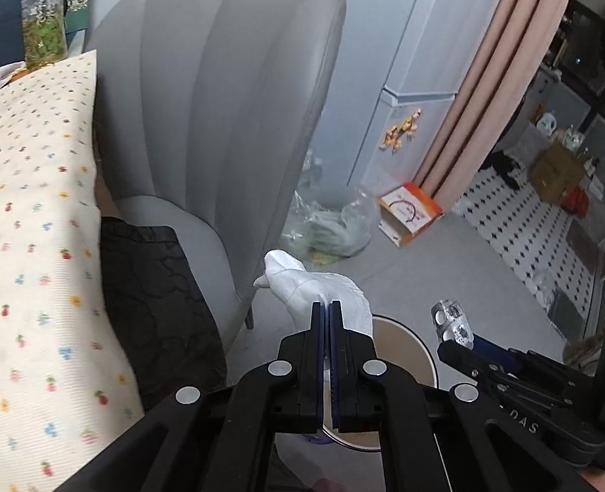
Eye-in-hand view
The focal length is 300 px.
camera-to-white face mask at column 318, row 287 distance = 142 millimetres
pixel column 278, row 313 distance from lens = 920 millimetres
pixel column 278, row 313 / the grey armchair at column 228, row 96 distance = 698 millimetres
